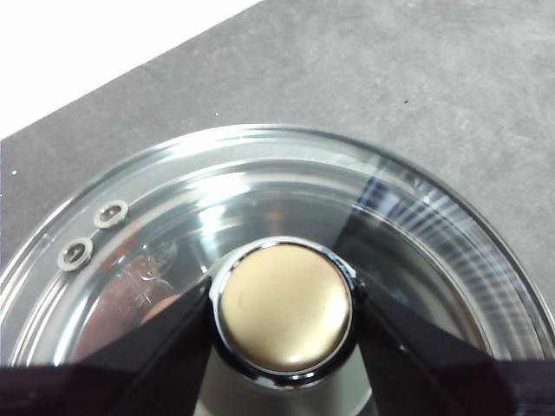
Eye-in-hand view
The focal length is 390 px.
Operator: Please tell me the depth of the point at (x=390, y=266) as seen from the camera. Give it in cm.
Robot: 19.4 centimetres
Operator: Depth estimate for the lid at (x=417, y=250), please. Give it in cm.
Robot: 19.2 centimetres
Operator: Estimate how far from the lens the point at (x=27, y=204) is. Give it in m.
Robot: 0.386 metres
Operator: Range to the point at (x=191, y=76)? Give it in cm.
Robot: 49.4 centimetres
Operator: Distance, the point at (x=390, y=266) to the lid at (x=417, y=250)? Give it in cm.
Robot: 1.5 centimetres
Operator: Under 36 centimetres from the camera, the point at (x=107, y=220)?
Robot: yes
